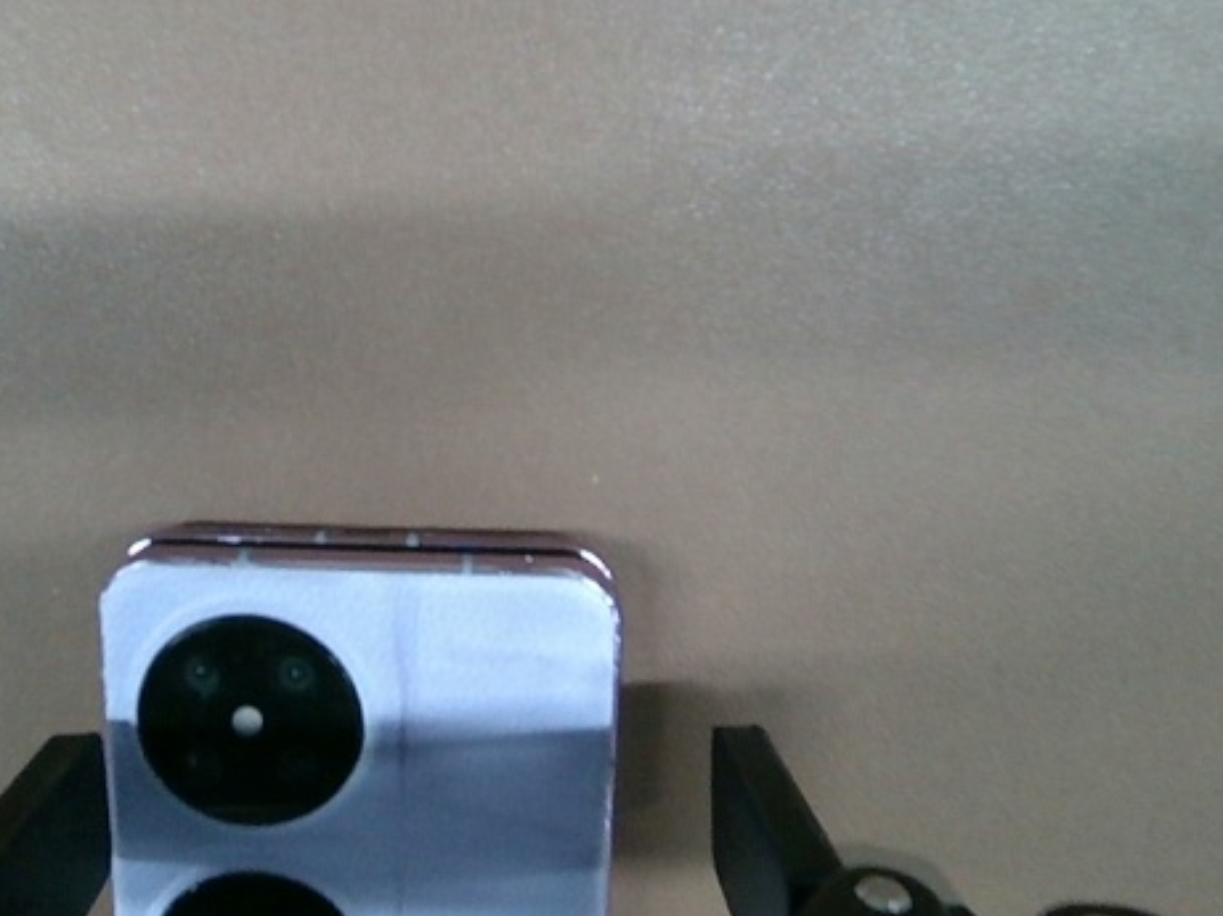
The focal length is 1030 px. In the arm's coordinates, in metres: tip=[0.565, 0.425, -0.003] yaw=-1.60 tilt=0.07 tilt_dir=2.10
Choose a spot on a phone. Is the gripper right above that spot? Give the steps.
Phone: at (362, 755)
Going straight down, the gripper lands at: (410, 747)
Offset right in the picture ≈ -0.004 m
Offset up in the picture ≈ 0.009 m
Picture right, in the arm's axes = (cos(yaw), sin(yaw)) = (cos(-1.60), sin(-1.60)) = (-0.029, -1.000)
Picture up, in the arm's axes = (-sin(yaw), cos(yaw)) = (1.000, -0.029)
Move = offset right × picture right + offset up × picture up = -0.004 × (-0.029, -1.000) + 0.009 × (1.000, -0.029) = (0.009, 0.004) m
Target = tip + move = (0.565, 0.425) + (0.009, 0.004) = (0.574, 0.429) m
Length of the move = √(0.009² + 0.004²) = 0.010 m
Lined up (within 0.02 m)? 0.010 < 0.02, so yes
